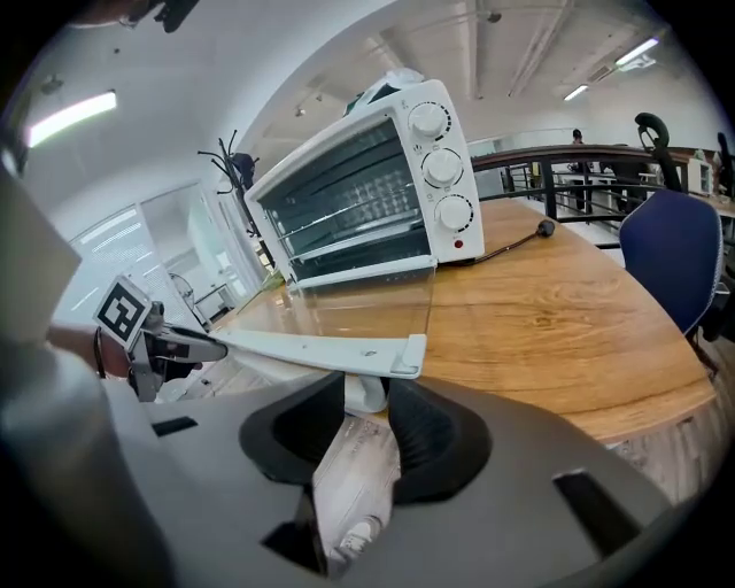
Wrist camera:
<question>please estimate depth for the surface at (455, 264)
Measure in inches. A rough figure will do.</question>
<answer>It's about 11 inches away.</answer>
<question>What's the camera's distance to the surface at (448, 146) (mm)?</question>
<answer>About 166 millimetres.</answer>
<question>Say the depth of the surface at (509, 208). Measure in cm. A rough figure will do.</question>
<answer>Its depth is about 48 centimetres.</answer>
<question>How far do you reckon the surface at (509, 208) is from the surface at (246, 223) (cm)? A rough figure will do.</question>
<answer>roughly 137 centimetres</answer>
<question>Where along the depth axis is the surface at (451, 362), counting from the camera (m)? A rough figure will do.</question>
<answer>I'd say 0.14 metres.</answer>
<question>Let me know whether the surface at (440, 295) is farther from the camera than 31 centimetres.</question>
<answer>No.</answer>
